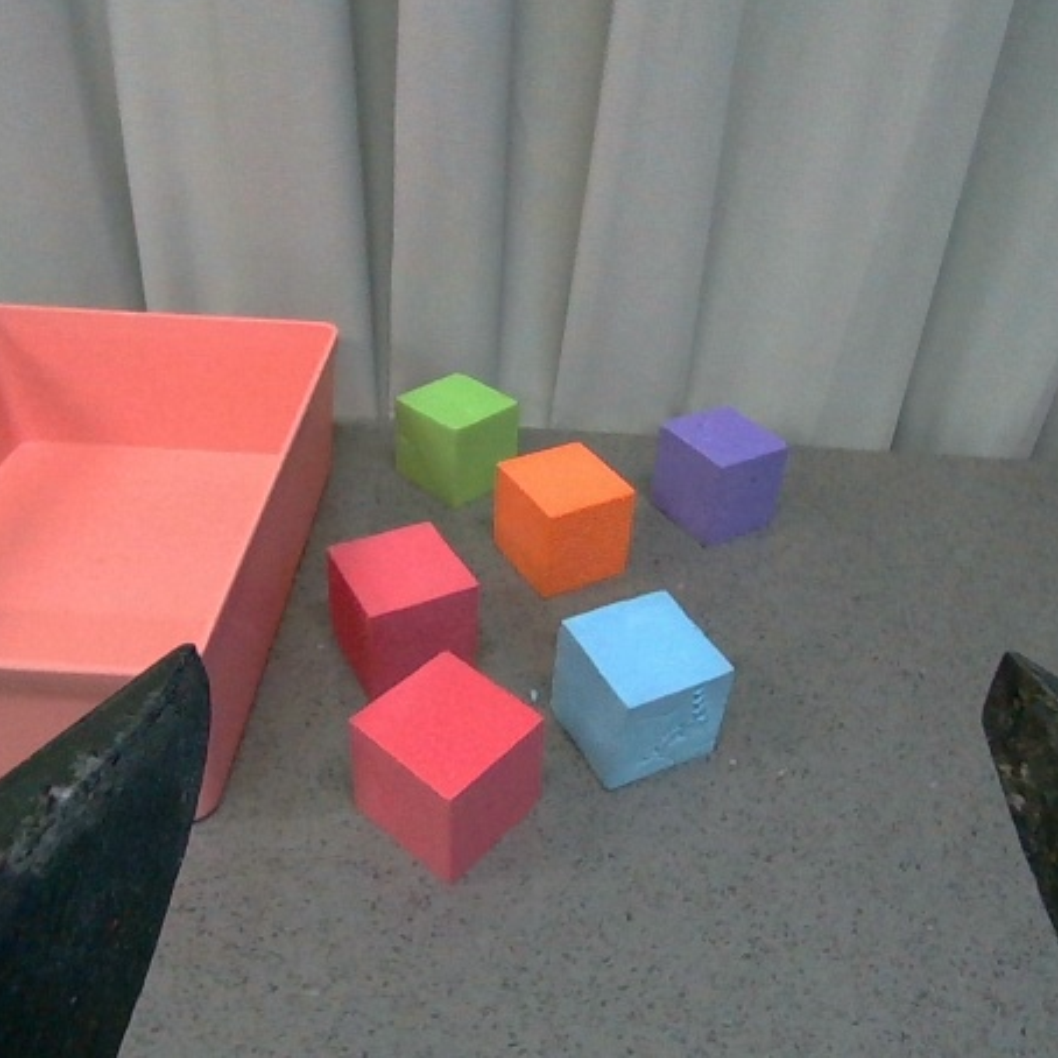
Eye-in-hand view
Question: The dented block at <446, 749> — how wide is it in reality?
Answer: 8.3 cm

Question: What's the camera's distance to the dented block at <446, 749>?
Answer: 37.5 cm

